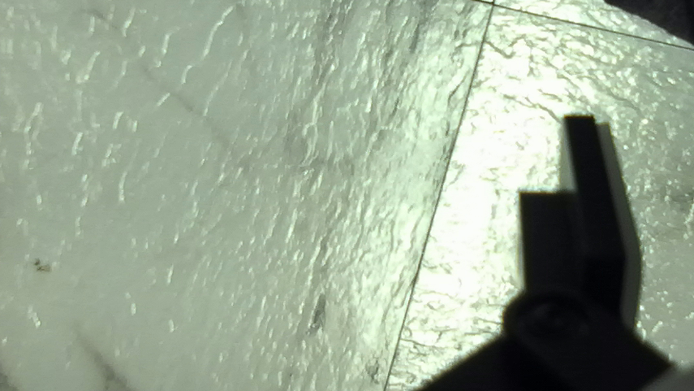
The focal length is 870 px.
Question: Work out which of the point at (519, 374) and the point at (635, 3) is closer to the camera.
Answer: The point at (519, 374)

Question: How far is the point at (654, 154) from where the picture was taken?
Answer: 287 millimetres

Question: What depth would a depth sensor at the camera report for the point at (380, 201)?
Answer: 273 millimetres

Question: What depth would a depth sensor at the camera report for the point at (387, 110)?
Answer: 261 millimetres

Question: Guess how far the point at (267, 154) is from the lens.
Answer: 260 millimetres

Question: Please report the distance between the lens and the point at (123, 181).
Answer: 255 millimetres

